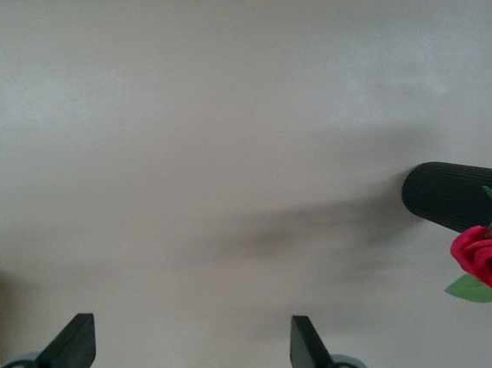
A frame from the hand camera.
The red rose seen at (471,247) is how far from the camera?
=> The red rose seen at (471,247) sits 0.251 metres from the camera.
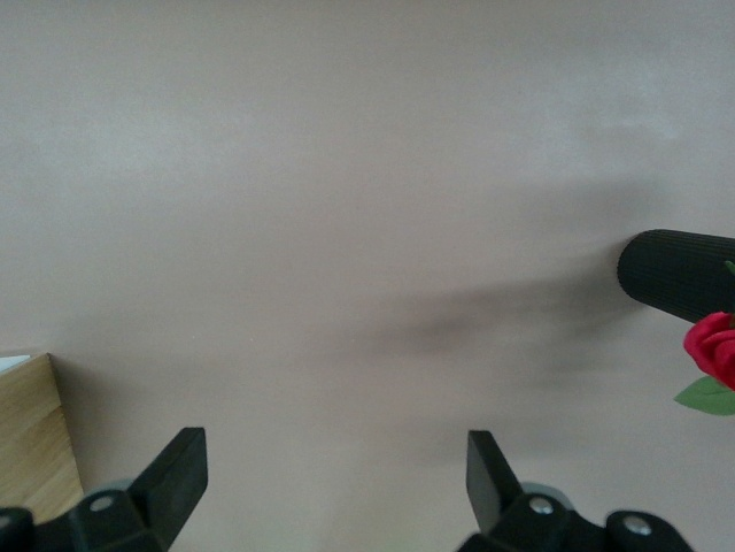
The red rose seen at (710,339) is how far from the camera?
=> The red rose seen at (710,339) sits 0.258 metres from the camera.
